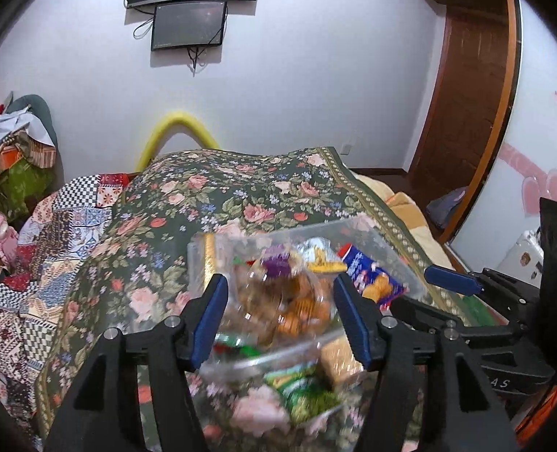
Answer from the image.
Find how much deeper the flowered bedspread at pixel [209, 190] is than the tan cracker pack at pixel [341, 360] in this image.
26.0 cm
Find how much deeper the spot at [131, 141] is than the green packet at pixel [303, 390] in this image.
90.6 cm
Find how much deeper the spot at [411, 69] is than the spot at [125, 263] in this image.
104.7 cm
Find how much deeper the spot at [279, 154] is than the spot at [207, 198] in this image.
113.5 cm
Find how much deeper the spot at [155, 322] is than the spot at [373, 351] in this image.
17.7 cm
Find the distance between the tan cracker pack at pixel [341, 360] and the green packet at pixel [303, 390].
5.7 cm
